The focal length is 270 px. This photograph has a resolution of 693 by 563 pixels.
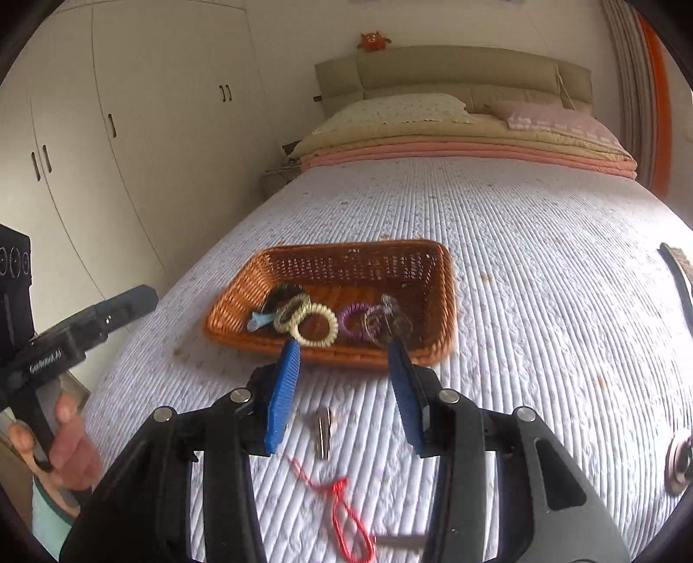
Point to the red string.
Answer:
(342, 507)

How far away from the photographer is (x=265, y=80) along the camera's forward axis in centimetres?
156.9

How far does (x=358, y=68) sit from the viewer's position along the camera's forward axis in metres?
1.264

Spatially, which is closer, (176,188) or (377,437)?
(377,437)

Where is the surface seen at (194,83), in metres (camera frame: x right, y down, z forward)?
(-0.870, -1.146, 1.034)

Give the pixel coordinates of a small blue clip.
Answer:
[262,321]

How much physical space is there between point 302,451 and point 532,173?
101.3 cm

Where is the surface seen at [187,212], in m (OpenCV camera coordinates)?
(-0.833, -0.365, 1.206)

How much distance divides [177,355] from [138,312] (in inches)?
10.47

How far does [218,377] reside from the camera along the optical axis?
303mm

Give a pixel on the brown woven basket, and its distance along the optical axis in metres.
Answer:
(446, 303), 0.248 metres

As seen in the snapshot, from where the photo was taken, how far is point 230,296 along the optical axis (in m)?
0.341

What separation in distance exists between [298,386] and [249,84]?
206.9cm

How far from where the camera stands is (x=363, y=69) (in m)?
1.262

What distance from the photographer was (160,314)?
0.444 meters

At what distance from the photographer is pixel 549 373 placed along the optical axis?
8.43 inches

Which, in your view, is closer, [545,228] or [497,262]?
[497,262]

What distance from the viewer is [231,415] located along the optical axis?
0.067 meters

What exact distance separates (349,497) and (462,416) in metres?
0.179

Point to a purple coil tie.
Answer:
(353, 321)

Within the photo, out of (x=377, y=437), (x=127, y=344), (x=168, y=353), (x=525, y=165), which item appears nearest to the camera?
(x=377, y=437)
